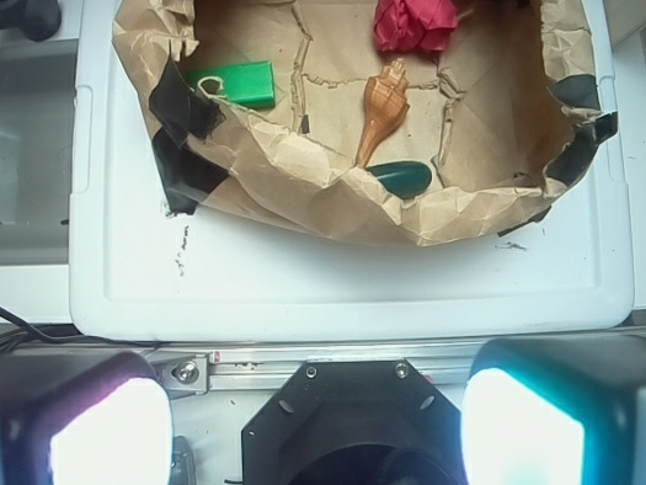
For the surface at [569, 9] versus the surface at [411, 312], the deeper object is the surface at [411, 312].
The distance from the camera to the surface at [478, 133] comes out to 30.0cm.
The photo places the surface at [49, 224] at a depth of 28.9cm.
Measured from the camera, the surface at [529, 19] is 28.3cm away.
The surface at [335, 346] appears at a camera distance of 29.0cm.
